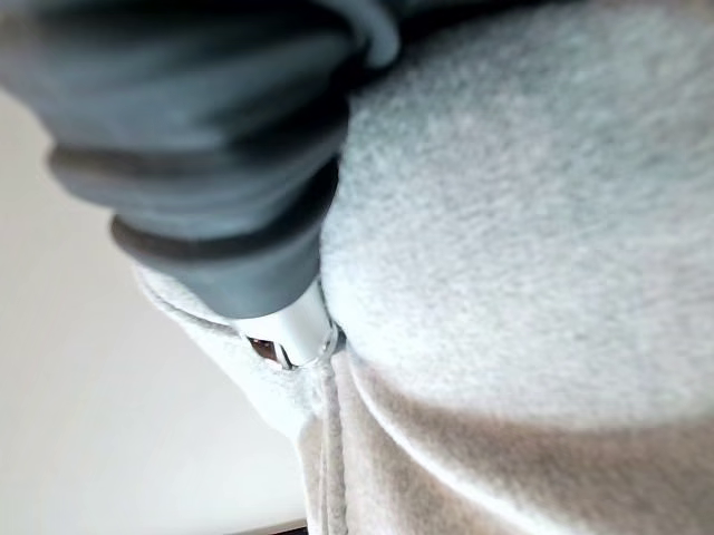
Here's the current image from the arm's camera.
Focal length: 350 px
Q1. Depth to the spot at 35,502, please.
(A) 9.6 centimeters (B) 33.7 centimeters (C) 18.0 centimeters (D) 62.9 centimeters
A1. (D) 62.9 centimeters

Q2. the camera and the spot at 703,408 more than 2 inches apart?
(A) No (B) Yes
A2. (B) Yes

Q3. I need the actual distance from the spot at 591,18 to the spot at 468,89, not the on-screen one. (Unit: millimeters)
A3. 20 millimeters

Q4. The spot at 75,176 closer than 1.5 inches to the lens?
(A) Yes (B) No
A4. (B) No

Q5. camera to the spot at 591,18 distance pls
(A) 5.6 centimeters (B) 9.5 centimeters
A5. (A) 5.6 centimeters

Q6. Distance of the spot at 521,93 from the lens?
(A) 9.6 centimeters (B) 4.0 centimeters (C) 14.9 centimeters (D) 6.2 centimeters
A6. (D) 6.2 centimeters

